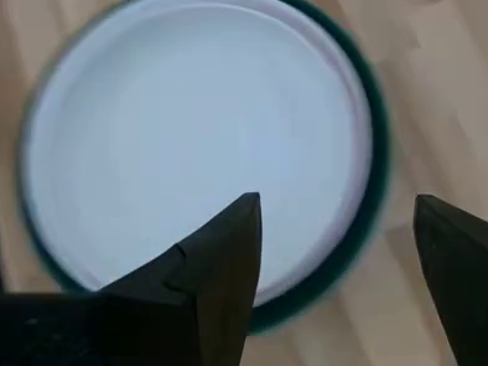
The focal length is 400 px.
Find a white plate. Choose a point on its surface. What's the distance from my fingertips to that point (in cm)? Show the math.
Where the fingertips would meet: at (342, 211), depth ≈ 10.9 cm
White plate: at (201, 103), depth ≈ 28.5 cm
Ahead = object depth - fingertip depth = 28.5 - 10.9 = 17.6 cm
Right of the fingertips ≈ -8.4 cm
Down from the fingertips ≈ -4.6 cm
Distance = sqrt(ahead^2 + right^2 + down^2) = sqrt(17.6^2 + (-8.4)^2 + (-4.6)^2) = 20.0 cm
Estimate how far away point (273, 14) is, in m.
0.29
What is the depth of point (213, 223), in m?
0.08
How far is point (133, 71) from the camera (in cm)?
28.5
